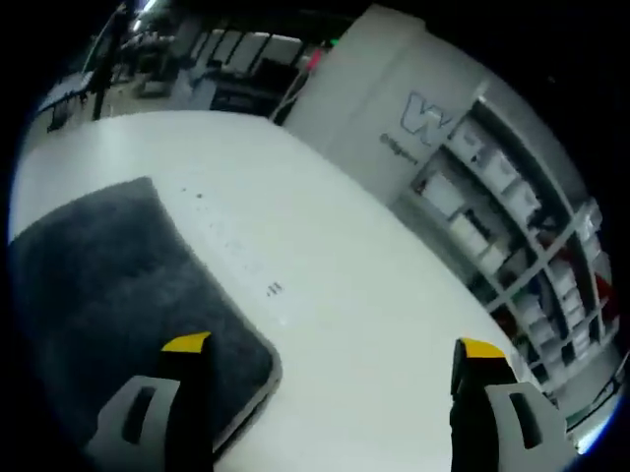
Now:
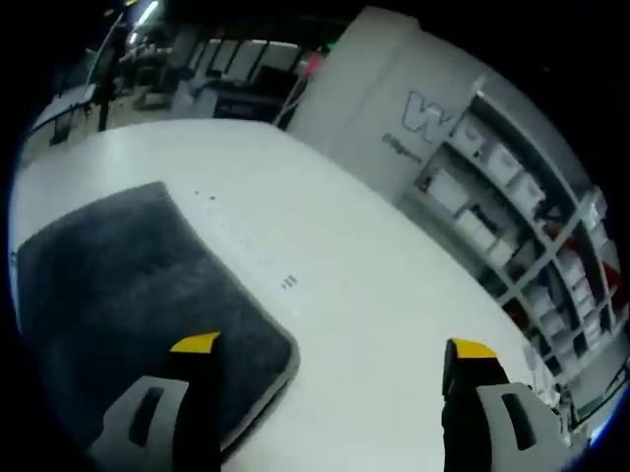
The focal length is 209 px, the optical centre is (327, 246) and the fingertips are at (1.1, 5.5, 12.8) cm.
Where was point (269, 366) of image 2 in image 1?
[251, 377]
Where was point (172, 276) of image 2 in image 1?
[156, 281]
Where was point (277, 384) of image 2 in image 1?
[257, 397]
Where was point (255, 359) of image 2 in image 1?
[237, 370]
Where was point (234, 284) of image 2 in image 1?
[218, 291]
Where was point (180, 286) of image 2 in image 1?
[163, 292]
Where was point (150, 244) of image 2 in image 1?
[136, 244]
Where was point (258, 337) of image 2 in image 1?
[241, 347]
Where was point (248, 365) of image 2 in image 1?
[232, 374]
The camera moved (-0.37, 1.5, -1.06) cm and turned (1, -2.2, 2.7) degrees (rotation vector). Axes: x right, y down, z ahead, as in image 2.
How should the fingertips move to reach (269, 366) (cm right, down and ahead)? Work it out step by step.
Match in image 1: (251, 377)
Lens distortion: too large to triangulate
Depth by eye ≈ 16.9 cm
Right of the camera ≈ -5.6 cm
Down from the camera ≈ 11.4 cm
Offset = (right, down, depth) − fingertips = (-5.6, 11.4, 16.9) − (1.1, 5.5, 12.8) = (-6.7, 5.9, 4.1) cm
Between the fingers? no
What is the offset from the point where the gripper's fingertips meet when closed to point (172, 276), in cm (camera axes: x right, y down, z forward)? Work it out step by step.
Match in image 1: (156, 281)
Lens distortion: too large to triangulate
Depth by eye ≈ 18.0 cm
Right of the camera ≈ -16.9 cm
Down from the camera ≈ 3.3 cm
Offset = (right, down, depth) − fingertips = (-16.9, 3.3, 18.0) − (1.1, 5.5, 12.8) = (-18.0, -2.2, 5.2) cm
Between the fingers? no
